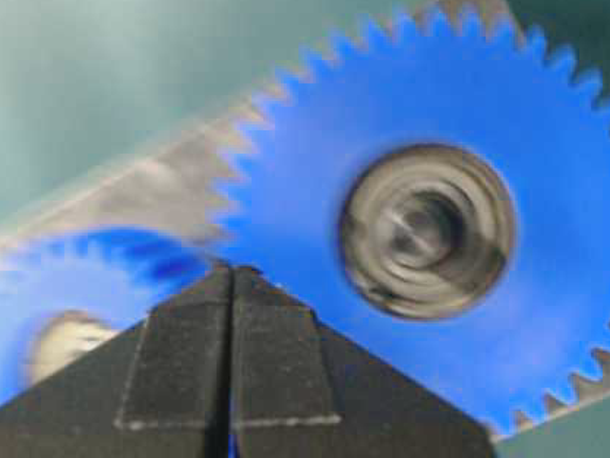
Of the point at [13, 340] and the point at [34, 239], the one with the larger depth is the point at [34, 239].
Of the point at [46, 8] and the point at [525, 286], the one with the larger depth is the point at [46, 8].
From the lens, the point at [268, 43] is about 0.239 m away.
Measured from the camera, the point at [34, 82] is 0.254 m away.
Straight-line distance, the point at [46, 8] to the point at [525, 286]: 0.150 m.
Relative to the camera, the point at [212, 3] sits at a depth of 0.242 m.
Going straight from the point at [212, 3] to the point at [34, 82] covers 0.054 m.
